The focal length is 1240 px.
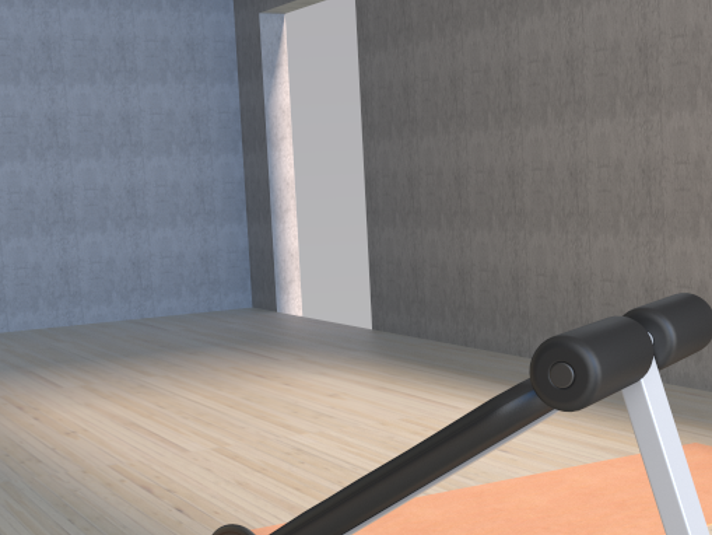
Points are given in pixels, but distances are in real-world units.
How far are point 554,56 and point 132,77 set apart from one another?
3914 millimetres

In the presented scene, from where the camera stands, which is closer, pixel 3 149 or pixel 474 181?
pixel 474 181

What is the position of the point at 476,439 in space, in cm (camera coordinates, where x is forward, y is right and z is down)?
(140, 14, 19)

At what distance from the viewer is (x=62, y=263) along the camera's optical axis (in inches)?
335

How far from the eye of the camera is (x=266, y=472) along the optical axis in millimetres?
3948

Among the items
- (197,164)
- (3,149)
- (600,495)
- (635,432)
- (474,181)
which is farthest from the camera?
(197,164)

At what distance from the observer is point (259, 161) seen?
8.81 m

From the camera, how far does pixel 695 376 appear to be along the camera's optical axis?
16.2 ft

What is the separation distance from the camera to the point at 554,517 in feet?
10.6

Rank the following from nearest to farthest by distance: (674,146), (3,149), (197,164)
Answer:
(674,146) < (3,149) < (197,164)

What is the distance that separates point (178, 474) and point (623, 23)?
2.68 meters

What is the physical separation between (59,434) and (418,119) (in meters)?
2.88

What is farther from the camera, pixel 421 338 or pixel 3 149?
pixel 3 149

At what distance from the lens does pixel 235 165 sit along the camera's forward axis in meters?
9.05

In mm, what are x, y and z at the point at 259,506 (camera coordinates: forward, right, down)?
(3541, -275, 682)

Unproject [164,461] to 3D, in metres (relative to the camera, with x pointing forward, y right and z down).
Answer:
(4.19, -0.64, 0.65)

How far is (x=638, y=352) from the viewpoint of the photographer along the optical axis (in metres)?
1.37

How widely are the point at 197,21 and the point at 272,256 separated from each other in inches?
68.5

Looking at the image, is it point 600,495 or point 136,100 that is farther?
point 136,100

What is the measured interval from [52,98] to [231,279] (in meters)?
1.76

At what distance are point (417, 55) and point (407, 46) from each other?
12cm

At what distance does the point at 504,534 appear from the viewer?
3.12 metres

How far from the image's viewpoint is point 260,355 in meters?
6.63
